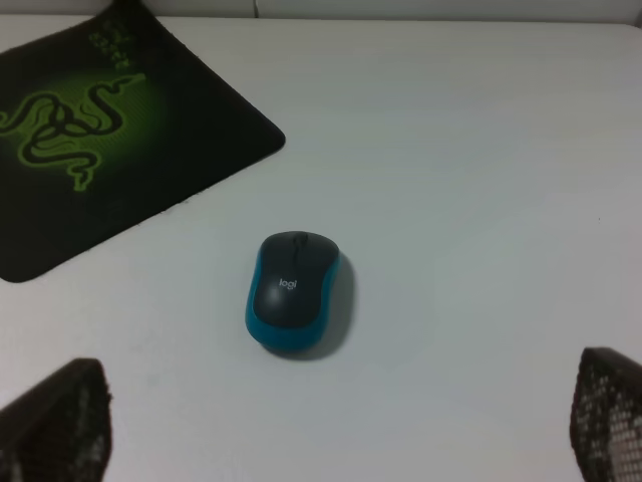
Side to side, the width of the mouse is about 0.05 metres.
